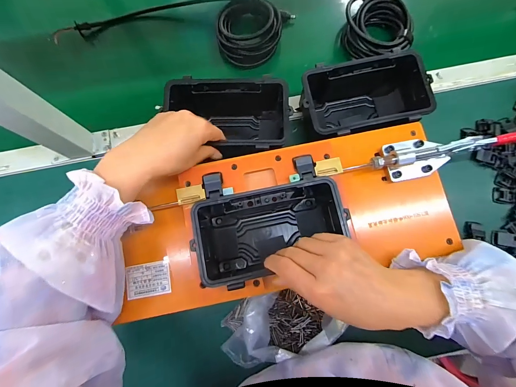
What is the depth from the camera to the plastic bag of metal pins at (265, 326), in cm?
36.6
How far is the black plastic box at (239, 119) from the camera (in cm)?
40.7
